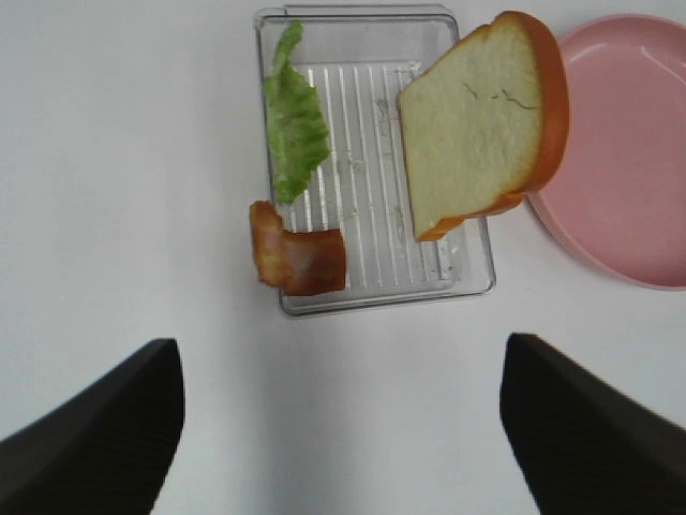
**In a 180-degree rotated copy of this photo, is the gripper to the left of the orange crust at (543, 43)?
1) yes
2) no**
2)

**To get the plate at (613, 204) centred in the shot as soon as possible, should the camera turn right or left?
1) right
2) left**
1)

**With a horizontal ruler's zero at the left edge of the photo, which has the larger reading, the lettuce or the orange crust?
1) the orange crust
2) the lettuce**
1)

